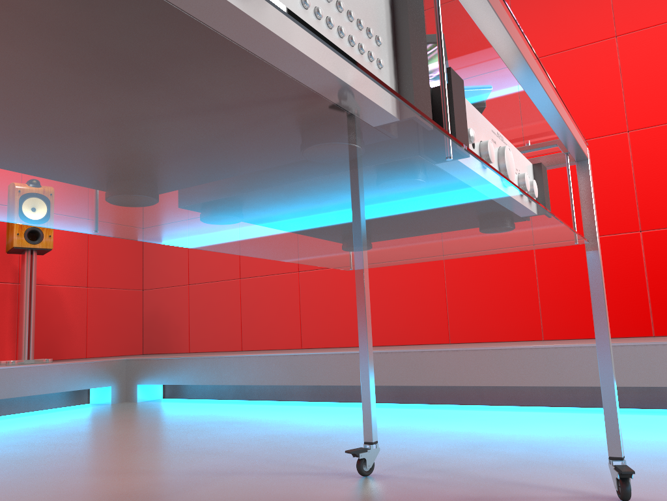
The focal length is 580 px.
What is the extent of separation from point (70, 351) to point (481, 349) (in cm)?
293

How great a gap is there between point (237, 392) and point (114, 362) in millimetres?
759

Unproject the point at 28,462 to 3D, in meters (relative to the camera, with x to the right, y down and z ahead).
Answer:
(-0.89, 0.62, 1.69)

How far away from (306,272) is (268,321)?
442 millimetres

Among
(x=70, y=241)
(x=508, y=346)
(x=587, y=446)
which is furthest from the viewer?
(x=70, y=241)

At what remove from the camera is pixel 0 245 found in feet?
12.0

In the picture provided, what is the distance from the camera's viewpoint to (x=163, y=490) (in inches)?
51.1

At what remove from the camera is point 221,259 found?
416cm

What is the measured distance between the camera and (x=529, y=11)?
10.4 feet

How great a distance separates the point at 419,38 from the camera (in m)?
0.49

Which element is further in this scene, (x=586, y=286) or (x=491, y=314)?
(x=491, y=314)

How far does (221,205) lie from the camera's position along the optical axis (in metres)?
0.65

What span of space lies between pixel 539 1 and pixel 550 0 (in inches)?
2.3

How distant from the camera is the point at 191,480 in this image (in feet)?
4.52

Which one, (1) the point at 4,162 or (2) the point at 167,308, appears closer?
(1) the point at 4,162

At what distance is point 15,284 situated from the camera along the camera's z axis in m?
3.70

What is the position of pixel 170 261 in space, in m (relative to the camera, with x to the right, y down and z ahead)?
(-1.25, 0.09, 4.43)

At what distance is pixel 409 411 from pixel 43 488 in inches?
57.0

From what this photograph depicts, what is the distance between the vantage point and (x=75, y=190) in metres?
0.56

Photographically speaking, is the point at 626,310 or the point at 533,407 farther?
the point at 626,310

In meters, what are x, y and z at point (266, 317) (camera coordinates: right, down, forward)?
(-0.46, 0.45, 3.90)

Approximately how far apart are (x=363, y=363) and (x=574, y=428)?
88 cm

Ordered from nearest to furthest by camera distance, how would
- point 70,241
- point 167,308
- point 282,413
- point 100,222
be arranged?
point 100,222 < point 282,413 < point 70,241 < point 167,308
